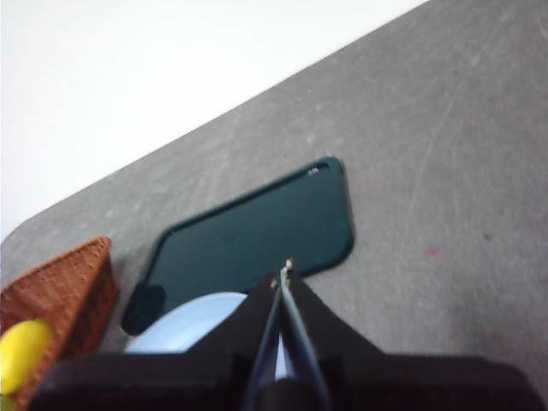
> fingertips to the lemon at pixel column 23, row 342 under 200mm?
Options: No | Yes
No
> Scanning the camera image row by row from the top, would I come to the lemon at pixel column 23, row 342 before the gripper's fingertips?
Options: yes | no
no
